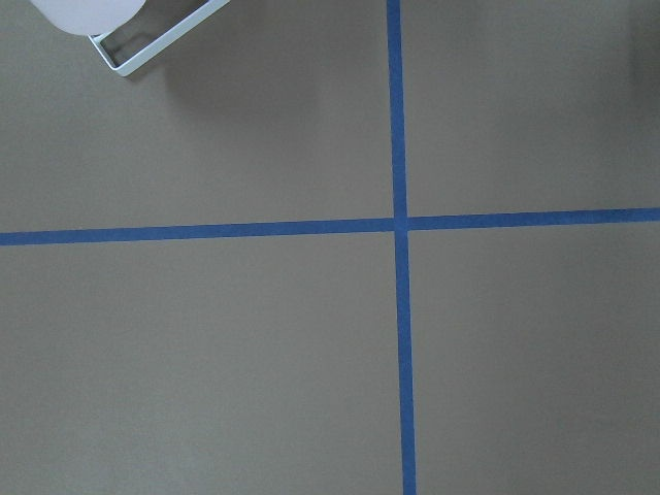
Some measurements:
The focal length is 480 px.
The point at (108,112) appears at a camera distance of 0.366 metres.
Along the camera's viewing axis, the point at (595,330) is 0.352 metres out.
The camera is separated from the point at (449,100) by 0.352 metres.
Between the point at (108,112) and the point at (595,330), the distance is 0.399 metres.
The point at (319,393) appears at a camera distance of 0.365 metres.
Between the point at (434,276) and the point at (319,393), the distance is 0.124 metres.
